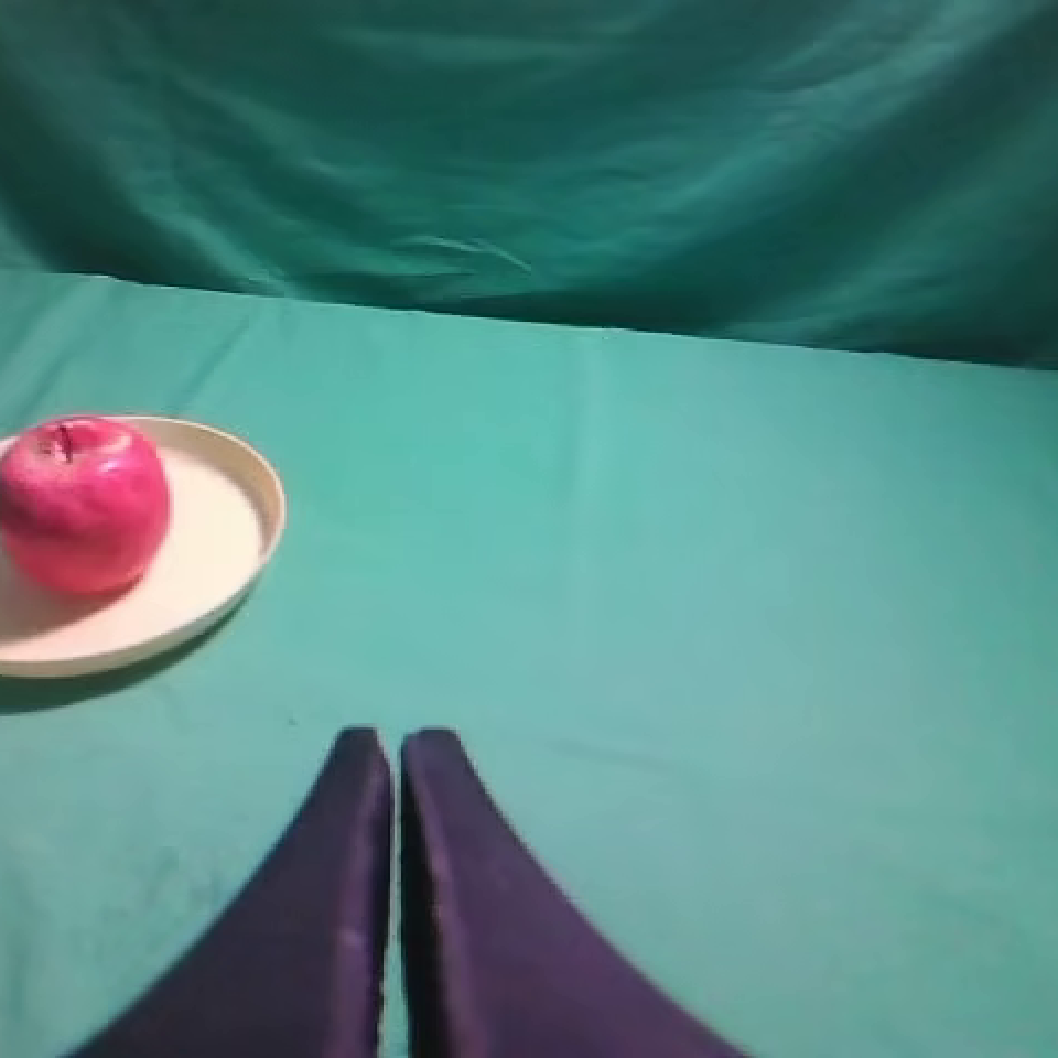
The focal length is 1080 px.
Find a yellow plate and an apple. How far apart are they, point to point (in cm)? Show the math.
Yellow plate: at (214, 552), depth ≈ 52.3 cm
Apple: at (80, 503), depth ≈ 45.8 cm
Offset across the image ≈ 5.1 cm
Depth offset = 52.3 - 45.8 = 6.5 cm
Total distance = sqrt(offset across the image^2 + depth offset^2) = sqrt(5.1^2 + 6.5^2) = 8.3 cm
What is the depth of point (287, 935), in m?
0.078
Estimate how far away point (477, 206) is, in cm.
71.3
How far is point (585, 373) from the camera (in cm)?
68.2
